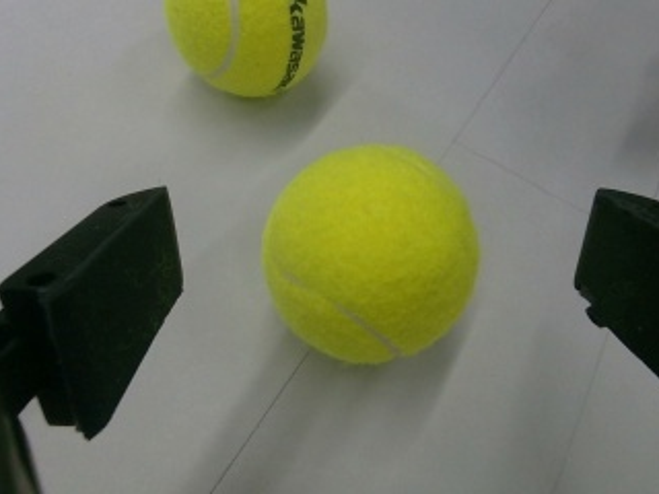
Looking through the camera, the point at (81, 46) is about 8.9 inches away.
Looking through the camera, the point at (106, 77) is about 8.5 inches away.
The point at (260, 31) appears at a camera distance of 6.7 inches.
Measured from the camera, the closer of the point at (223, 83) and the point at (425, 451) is the point at (425, 451).
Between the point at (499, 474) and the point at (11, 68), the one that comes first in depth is the point at (499, 474).
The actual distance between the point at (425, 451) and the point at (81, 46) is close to 9.5 inches.
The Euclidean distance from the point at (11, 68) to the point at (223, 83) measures 4.2 inches.
